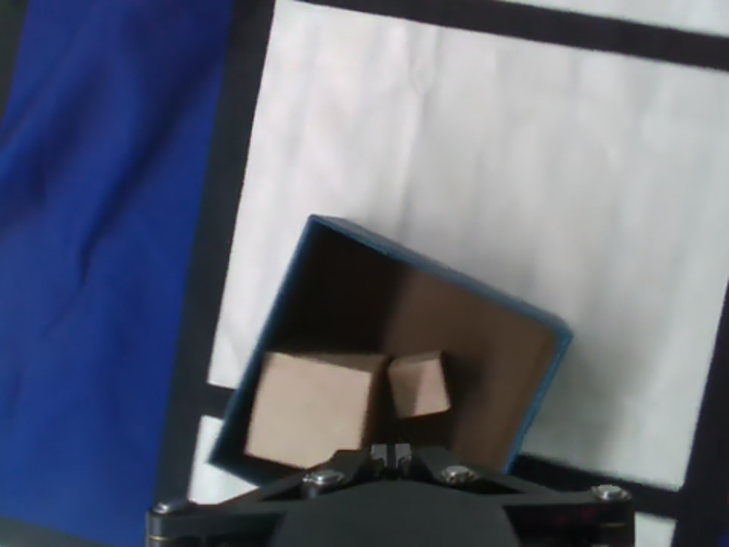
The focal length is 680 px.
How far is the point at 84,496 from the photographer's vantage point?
46.5 centimetres

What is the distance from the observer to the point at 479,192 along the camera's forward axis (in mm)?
408

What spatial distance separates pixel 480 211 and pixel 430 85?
0.267 ft

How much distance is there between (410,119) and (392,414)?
180 mm

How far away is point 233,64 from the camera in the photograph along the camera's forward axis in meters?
0.43

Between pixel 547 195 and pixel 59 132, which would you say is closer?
pixel 547 195

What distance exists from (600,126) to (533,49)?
0.06 metres

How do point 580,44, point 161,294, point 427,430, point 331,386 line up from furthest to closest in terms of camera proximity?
point 161,294, point 427,430, point 580,44, point 331,386

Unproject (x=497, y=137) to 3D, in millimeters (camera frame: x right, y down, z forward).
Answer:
(79, -81, 404)

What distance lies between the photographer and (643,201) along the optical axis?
390 millimetres

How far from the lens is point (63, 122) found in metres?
0.44

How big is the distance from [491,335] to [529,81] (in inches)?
5.99

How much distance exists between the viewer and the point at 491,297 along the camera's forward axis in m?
0.36

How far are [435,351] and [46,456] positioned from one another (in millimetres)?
268

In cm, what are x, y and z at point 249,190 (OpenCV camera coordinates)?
(-7.2, -5.2, 43.4)

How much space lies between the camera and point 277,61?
0.43 meters

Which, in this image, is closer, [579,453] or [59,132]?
[579,453]

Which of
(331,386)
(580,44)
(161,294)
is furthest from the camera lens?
(161,294)

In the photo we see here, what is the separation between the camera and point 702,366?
390 millimetres

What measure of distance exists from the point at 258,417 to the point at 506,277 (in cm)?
16.4

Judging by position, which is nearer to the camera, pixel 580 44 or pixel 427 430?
pixel 580 44

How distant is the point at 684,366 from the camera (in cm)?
39.2

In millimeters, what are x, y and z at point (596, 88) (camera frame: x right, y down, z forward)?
(134, -107, 391)
